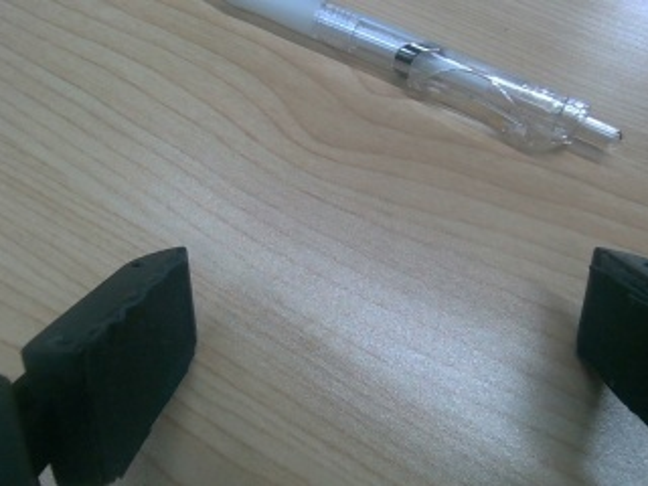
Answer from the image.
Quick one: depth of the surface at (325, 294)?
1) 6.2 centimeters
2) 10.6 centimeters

2

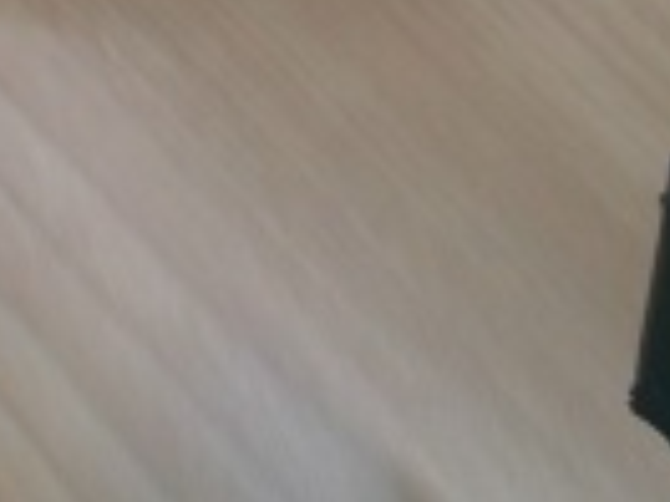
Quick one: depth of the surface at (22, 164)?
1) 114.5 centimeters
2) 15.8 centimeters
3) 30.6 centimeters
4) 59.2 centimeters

2

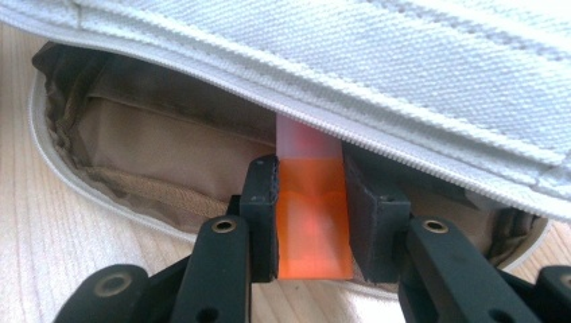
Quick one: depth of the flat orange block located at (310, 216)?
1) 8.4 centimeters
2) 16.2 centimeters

1

